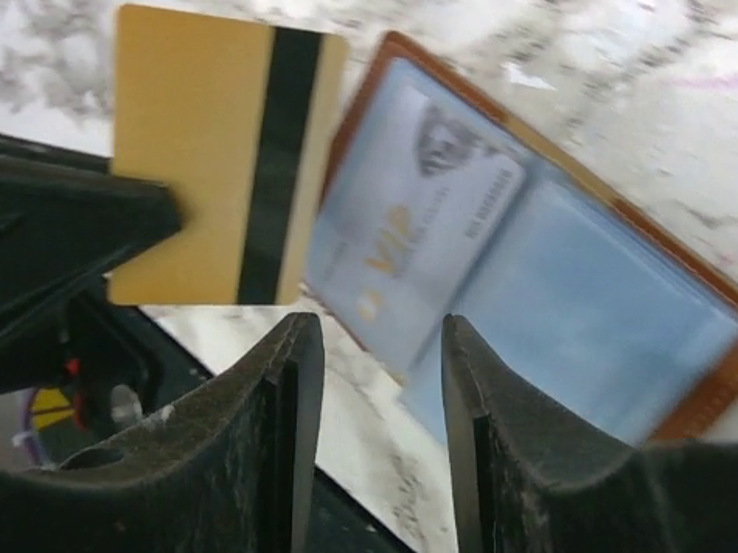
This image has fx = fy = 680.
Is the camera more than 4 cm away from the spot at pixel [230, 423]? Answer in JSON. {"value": true}
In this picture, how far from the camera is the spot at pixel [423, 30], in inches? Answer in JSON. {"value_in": 8.9}
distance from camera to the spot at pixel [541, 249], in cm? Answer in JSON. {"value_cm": 19.5}
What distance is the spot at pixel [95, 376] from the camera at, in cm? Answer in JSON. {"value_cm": 40.0}
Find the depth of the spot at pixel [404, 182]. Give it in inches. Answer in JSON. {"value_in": 8.9}
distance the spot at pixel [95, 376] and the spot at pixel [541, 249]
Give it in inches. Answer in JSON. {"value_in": 11.8}
